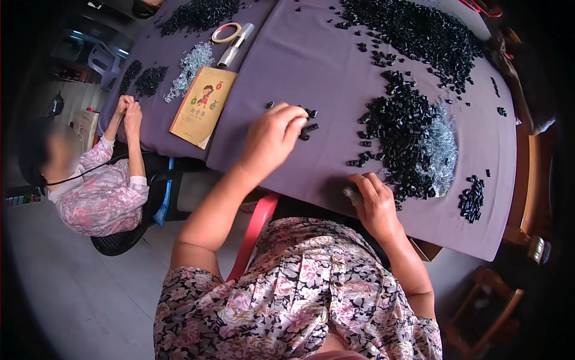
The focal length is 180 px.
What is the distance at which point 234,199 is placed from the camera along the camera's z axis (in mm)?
290

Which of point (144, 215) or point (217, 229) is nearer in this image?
point (217, 229)

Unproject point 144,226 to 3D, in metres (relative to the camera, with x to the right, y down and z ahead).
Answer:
(-0.512, 0.130, 0.514)

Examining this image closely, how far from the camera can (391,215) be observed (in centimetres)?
27.5

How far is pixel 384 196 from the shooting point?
26.1 cm

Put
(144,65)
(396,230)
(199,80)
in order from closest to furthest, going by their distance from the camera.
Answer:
1. (396,230)
2. (199,80)
3. (144,65)

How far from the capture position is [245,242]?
1.374 ft

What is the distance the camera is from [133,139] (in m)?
0.44

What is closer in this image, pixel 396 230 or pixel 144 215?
pixel 396 230

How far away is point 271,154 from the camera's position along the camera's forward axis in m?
0.26

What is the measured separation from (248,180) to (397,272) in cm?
33.0

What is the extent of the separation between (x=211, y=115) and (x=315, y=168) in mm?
287

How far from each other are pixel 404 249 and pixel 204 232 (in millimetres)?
368

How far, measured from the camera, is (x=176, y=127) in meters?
0.42

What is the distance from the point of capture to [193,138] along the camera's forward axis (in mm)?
411

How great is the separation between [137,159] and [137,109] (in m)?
0.18

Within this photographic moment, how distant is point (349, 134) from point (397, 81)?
0.18 metres

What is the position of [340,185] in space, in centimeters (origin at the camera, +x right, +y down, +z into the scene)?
(10.4, -0.9, 33.6)

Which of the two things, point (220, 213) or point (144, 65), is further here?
point (144, 65)

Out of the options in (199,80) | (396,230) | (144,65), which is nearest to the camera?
(396,230)

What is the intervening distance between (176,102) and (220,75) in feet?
0.53

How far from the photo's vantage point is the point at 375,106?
308 mm

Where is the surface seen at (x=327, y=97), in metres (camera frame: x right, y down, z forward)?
(0.084, -0.187, 0.331)
